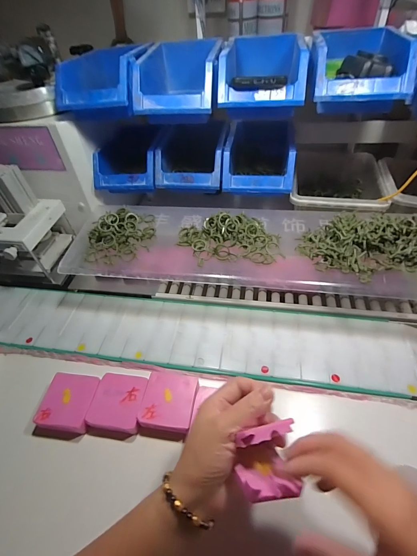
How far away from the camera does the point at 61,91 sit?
1.480ft

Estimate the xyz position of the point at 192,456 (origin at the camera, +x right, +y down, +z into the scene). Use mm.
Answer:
(-14, 157, 254)

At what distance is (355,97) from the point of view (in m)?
0.38

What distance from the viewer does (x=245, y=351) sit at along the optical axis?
0.43 metres

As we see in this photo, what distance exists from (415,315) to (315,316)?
0.520ft

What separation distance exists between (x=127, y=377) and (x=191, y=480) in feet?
0.62

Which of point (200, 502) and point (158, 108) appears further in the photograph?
point (158, 108)

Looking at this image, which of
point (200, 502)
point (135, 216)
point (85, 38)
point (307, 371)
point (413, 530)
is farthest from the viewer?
point (85, 38)

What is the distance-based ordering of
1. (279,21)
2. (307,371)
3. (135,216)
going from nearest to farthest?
(307,371) < (135,216) < (279,21)

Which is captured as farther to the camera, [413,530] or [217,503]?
[217,503]

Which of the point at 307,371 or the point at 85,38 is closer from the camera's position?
the point at 307,371

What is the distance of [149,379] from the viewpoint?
1.293 ft

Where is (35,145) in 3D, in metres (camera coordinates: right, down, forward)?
(-0.303, -0.232, 0.502)

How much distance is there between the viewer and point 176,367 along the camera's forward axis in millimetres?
426

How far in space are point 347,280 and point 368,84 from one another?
0.26 meters

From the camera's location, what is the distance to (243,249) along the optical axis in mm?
442

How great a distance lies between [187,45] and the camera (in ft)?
1.69

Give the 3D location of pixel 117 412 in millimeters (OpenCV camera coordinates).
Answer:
(-116, 172, 367)

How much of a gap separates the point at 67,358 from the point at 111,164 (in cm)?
38.0

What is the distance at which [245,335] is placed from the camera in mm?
450

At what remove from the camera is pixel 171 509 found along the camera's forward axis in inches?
9.40

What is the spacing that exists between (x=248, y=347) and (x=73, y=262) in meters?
0.31

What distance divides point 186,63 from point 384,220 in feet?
1.47
